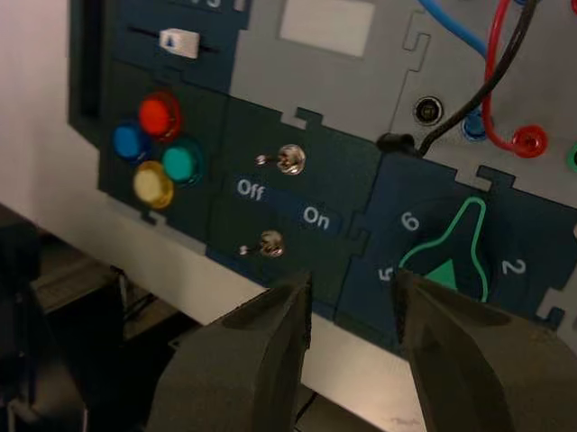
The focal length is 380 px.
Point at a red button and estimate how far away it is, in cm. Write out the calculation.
Position in the image: (160, 107)
Endpoints: (160, 92), (160, 139)
Apparent size = 139 - 92 = 47 px
Actual size ≈ 3.0 cm
Distance = focal length * actual size / apparent size = 380 * 3.0 / 47 = 24.3 cm
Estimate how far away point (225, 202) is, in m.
0.243
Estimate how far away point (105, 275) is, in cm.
47.0
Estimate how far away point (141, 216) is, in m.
0.279
